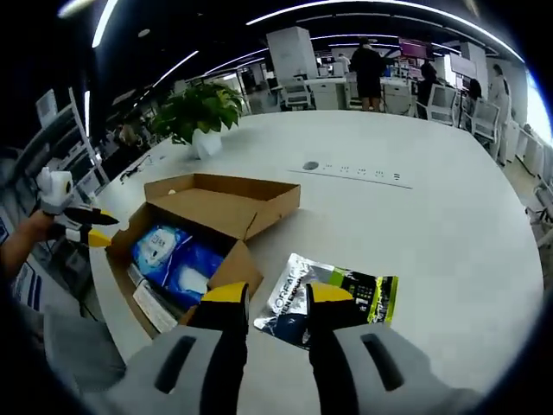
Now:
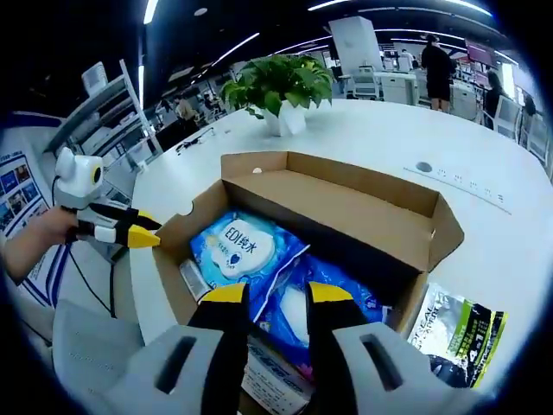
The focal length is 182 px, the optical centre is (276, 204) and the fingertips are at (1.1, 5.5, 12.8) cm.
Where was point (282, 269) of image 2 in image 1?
[174, 252]
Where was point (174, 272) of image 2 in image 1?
[123, 273]
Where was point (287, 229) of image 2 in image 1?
[182, 229]
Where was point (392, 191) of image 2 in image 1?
[261, 192]
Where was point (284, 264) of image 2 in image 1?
[176, 249]
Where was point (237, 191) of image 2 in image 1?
[156, 209]
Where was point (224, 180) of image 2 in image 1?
[147, 202]
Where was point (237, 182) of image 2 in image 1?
[155, 203]
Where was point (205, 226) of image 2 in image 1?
[139, 237]
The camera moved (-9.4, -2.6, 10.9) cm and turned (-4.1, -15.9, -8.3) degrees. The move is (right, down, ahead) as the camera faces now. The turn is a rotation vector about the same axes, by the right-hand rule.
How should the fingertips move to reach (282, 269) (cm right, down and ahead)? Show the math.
Match in image 1: (174, 252)
Lens distortion: too large to triangulate
Estimated depth ~ 17.0 cm
Right of the camera ~ 0.5 cm
Down from the camera ~ 6.4 cm
From the fingertips = (right, down, depth) - fingertips = (0.5, 6.4, 17.0) - (1.1, 5.5, 12.8) = (-0.6, 0.9, 4.2) cm
Between the fingers? no
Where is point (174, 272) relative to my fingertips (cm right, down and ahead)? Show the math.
Match in image 1: (123, 273)
Lens distortion: too large to triangulate
Estimated depth ~ 21.3 cm
Right of the camera ~ -14.2 cm
Down from the camera ~ 9.6 cm
From the fingertips = (right, down, depth) - fingertips = (-14.2, 9.6, 21.3) - (1.1, 5.5, 12.8) = (-15.3, 4.1, 8.5) cm
Between the fingers? no
